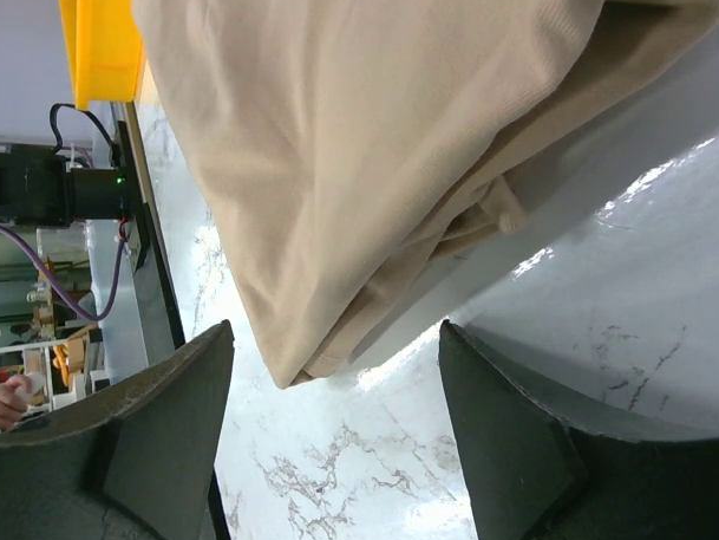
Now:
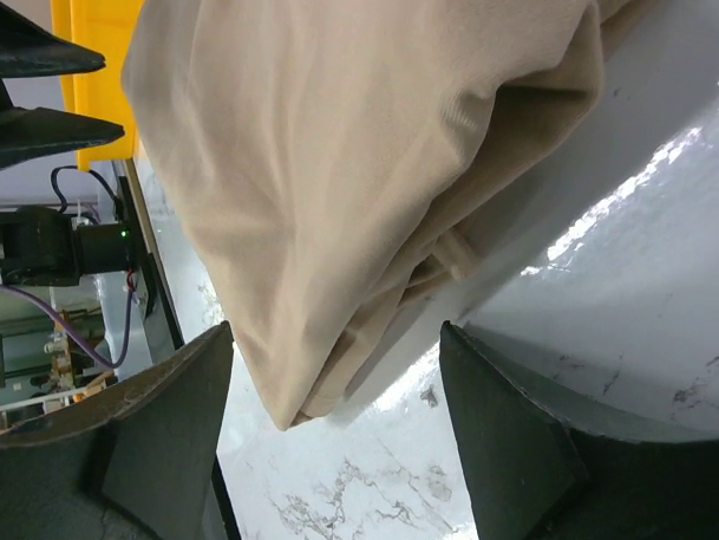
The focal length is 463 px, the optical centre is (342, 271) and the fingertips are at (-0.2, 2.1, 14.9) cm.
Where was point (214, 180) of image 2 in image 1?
[229, 115]
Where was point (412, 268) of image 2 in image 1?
[452, 218]
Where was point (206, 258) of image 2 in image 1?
[212, 200]
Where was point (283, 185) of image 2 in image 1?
[306, 125]
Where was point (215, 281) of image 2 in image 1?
[220, 226]
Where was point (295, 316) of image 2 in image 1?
[308, 267]
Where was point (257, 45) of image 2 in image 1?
out of view
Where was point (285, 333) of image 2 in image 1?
[294, 286]
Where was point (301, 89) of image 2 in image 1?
[341, 13]
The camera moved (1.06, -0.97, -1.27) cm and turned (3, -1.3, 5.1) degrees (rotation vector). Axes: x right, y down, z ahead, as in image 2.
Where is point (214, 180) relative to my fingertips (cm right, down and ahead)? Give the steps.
In image 1: (229, 115)
Lens distortion: small
Corrected for the turn = (229, 115) rotated by (-3, 1.3, -5.1) degrees = (230, 152)
Parallax in y = 152 - 180 = -28 px
Pixels from centre = 152 - 271 = -119 px
Depth = (focal length × move down - pixels from centre × move ahead) / parallax = (463 × (-0.97) - (-119) × (-1.27)) / (-28) = (-449.11 - 151.13) / (-28) = -600.24 / (-28) = 21.4 cm
Right of the camera = (x - centre x) × depth / focal length = (214 - 342) × 21.4 / 463 = -5.9 cm
Down from the camera = (y - centre y) × depth / focal length = (180 - 271) × 21.4 / 463 = -4.2 cm
Offset = (right, down, depth) - fingertips = (-5.9, -4.2, 21.4) - (-0.2, 2.1, 14.9) = (-5.7, -6.3, 6.5) cm
Between the fingers? no
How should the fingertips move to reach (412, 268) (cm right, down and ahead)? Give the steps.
In image 1: (452, 218)
Lens distortion: small
Corrected for the turn = (452, 218) rotated by (-3, 1.3, -5.1) degrees = (458, 232)
Parallax in x = 458 - 412 = 46 px
Pixels from centre = 458 - 342 = 116 px
Depth = (focal length × move right - pixels from centre × move ahead) / parallax = (463 × 1.06 - 116 × (-1.27)) / 46 = (490.78 - (-147.32)) / 46 = 638.1 / 46 = 13.9 cm
Right of the camera = (x - centre x) × depth / focal length = (412 - 342) × 13.9 / 463 = 2.1 cm
Down from the camera = (y - centre y) × depth / focal length = (268 - 271) × 13.9 / 463 = -0.1 cm
Offset = (right, down, depth) - fingertips = (2.1, -0.1, 13.9) - (-0.2, 2.1, 14.9) = (2.3, -2.2, -1.0) cm
Between the fingers? no
